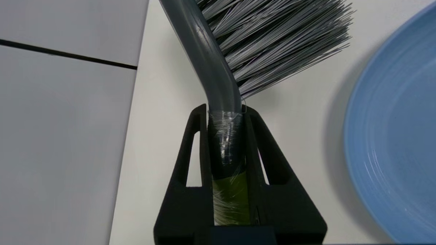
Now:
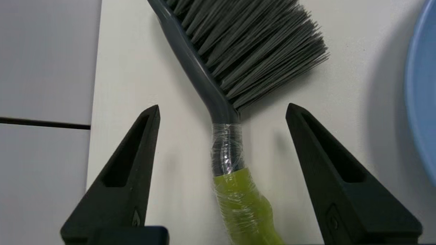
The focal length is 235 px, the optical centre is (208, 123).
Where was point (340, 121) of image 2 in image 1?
[311, 108]
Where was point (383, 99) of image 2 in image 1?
[344, 100]
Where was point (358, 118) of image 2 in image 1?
[324, 109]
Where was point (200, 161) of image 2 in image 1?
hidden
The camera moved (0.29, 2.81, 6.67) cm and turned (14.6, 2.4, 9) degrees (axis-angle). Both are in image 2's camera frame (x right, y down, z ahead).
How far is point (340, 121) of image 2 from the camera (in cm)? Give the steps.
Same point in image 1: (311, 108)
Lens distortion: small
Without the rotation = (311, 108) rotated by (-14.6, -2.4, -9) degrees = (301, 153)
Parallax in x = 301 - 340 = -39 px
Pixels from centre = 301 - 208 = 93 px
Depth = (focal length * move right - pixels from centre * move ahead) / parallax = (235 * 0.29 - 93 * 6.67) / (-39) = (68.15 - 620.31) / (-39) = -552.16 / (-39) = 14.2 cm
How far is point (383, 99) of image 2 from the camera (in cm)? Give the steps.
Same point in image 1: (344, 100)
Lens distortion: small
Without the rotation = (344, 100) rotated by (-14.6, -2.4, -9) degrees = (330, 140)
Parallax in x = 330 - 383 = -53 px
Pixels from centre = 330 - 208 = 122 px
Depth = (focal length * move right - pixels from centre * move ahead) / parallax = (235 * 0.29 - 122 * 6.67) / (-53) = (68.15 - 813.74) / (-53) = -745.59 / (-53) = 14.1 cm
